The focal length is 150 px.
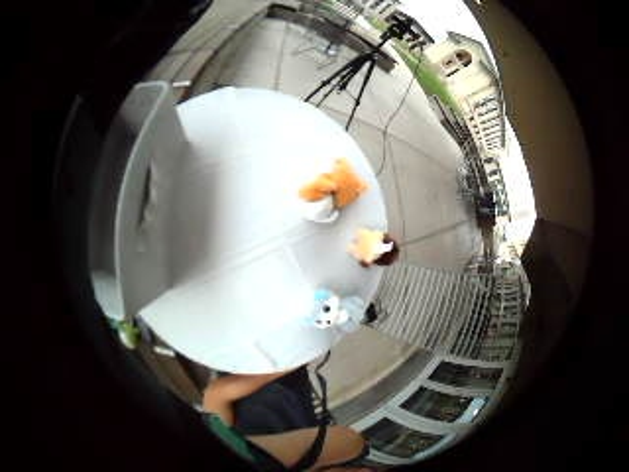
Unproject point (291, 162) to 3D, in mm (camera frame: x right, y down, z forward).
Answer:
(-69, -164, 352)

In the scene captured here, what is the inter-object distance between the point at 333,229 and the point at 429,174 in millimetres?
2936

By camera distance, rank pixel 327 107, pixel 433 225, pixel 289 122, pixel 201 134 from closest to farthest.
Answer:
pixel 201 134, pixel 289 122, pixel 327 107, pixel 433 225

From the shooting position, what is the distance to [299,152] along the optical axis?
362 millimetres

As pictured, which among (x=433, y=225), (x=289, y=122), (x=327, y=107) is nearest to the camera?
(x=289, y=122)

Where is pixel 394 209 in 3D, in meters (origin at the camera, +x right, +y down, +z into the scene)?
(0.918, -0.218, 1.699)

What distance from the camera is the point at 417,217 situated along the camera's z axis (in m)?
1.939

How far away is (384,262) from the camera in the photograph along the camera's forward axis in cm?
39.7

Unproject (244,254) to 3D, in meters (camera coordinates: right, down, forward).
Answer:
(-0.156, 0.058, 0.289)

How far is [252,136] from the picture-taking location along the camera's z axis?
0.310 m

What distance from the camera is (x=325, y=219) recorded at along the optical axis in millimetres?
341

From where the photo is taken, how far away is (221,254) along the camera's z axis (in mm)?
267

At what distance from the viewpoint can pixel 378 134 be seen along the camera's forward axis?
5.667 feet

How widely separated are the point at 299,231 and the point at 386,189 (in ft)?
5.360

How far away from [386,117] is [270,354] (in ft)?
9.408

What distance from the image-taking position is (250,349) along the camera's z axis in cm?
26.0

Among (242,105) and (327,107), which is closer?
(242,105)

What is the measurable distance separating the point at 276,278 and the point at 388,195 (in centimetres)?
171.6

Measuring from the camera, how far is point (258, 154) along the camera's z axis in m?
0.316

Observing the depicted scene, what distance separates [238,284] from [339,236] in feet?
0.876

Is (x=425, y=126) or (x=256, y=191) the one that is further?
(x=425, y=126)

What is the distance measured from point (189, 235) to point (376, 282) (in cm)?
51.3
